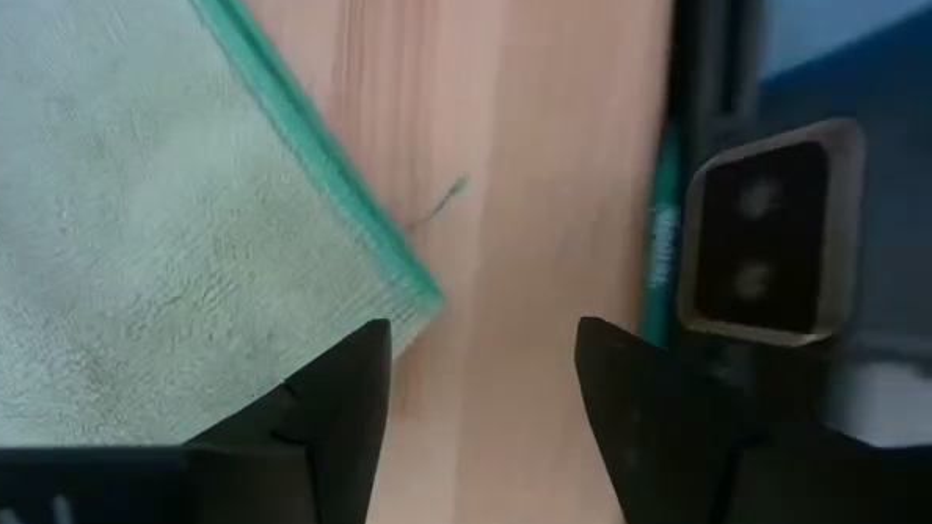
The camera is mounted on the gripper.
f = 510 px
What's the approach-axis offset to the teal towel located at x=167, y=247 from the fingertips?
Around 0.032 m to go.
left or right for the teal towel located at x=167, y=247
Easy: left.
